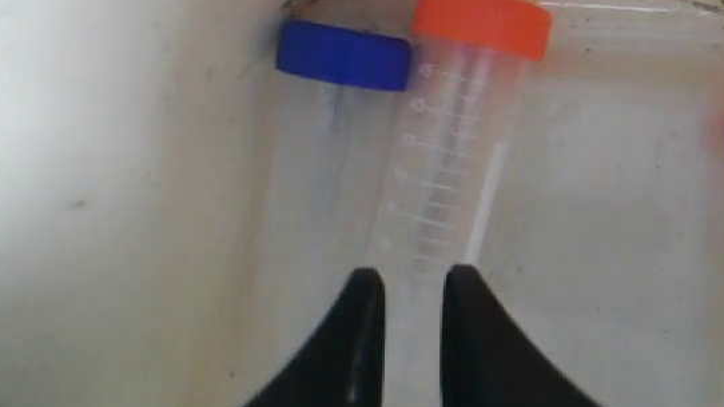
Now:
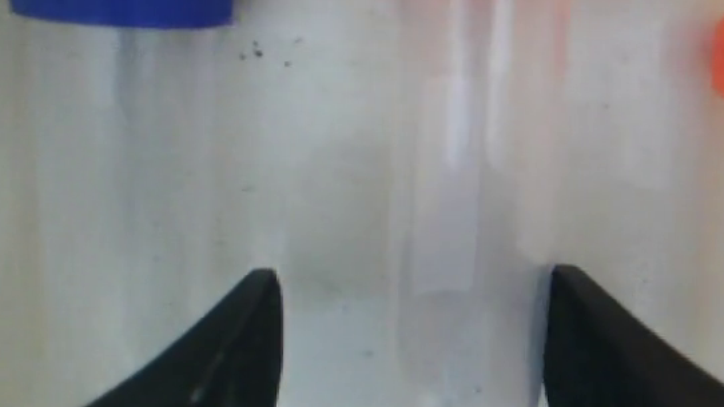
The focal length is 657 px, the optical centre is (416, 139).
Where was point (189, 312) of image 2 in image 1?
[329, 283]
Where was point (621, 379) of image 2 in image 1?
on the gripper
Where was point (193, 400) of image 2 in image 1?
on the gripper
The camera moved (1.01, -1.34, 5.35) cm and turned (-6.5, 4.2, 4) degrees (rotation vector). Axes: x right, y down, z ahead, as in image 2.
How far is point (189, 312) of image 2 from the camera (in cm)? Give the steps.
In image 1: (329, 283)
Lens distortion: small
Without the rotation = (329, 283) rotated by (6.5, -4.2, -4) degrees = (289, 215)
Disparity in x = 289 - 189 = 100 px
Pixels from centre = 289 - 416 = -127 px
Depth = (focal length × move right - pixels from centre × move ahead) / disparity = (657 × 1.01 - (-127) × 5.35) / 100 = (663.57 - (-679.45)) / 100 = 1343.02 / 100 = 13.4 cm
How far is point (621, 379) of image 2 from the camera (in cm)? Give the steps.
In image 1: it moves with the camera, so can't triangulate
Estimated depth ≈ 8.4 cm
